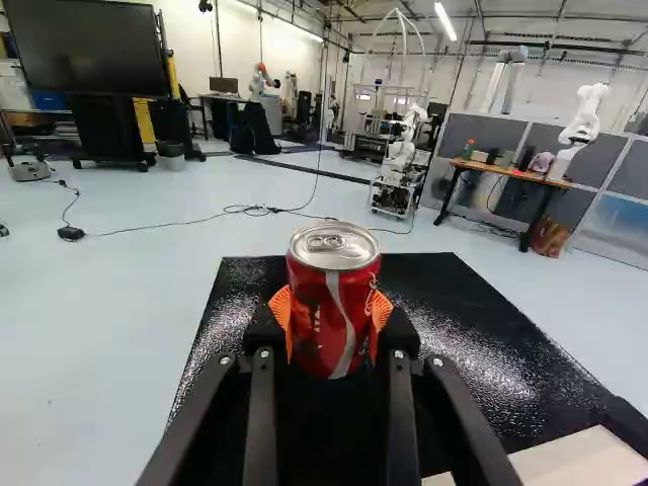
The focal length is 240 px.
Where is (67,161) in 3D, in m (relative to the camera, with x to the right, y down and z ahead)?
(-3.979, -1.401, 3.499)

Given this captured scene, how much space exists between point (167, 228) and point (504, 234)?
3.551 metres

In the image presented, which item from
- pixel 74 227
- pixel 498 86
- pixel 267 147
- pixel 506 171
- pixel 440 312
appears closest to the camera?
pixel 440 312

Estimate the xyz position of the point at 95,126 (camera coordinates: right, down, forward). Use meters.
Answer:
(-3.031, -1.646, 2.997)

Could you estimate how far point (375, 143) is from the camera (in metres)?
5.589

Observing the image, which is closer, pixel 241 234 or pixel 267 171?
pixel 241 234

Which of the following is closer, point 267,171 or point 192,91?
point 267,171

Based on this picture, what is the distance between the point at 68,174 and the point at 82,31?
1.652 m

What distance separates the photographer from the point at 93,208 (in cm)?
227.6

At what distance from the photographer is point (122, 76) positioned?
8.425 feet

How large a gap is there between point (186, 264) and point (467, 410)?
189.8cm

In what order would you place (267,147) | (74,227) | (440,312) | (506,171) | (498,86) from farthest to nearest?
1. (267,147)
2. (498,86)
3. (506,171)
4. (74,227)
5. (440,312)

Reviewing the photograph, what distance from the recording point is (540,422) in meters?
0.238

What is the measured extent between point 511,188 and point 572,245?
36.63 inches

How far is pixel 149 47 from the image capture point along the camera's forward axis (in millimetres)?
2465

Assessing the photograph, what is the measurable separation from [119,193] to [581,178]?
196.79 inches

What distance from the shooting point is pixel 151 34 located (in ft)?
7.923

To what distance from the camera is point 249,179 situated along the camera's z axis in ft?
11.710

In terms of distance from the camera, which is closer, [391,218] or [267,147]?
[391,218]

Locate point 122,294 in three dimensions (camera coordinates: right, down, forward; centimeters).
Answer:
(-120.3, 22.3, 136.5)

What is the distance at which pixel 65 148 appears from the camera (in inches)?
142.88

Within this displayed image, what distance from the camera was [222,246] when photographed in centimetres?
191.5

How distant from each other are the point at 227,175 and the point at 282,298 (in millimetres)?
3973
